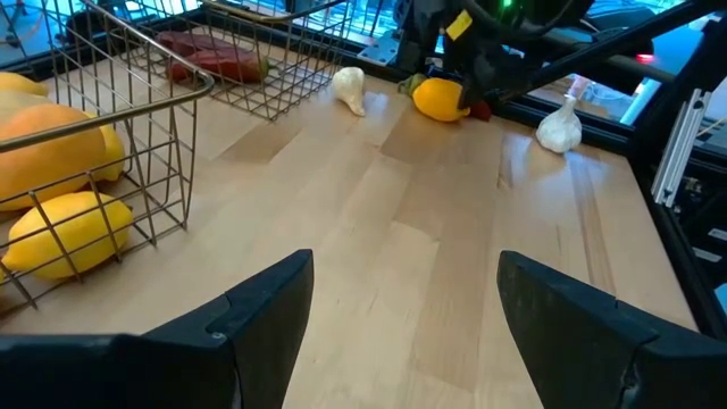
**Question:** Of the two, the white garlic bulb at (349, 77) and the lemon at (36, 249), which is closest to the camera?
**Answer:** the lemon

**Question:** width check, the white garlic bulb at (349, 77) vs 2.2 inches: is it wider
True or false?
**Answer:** false

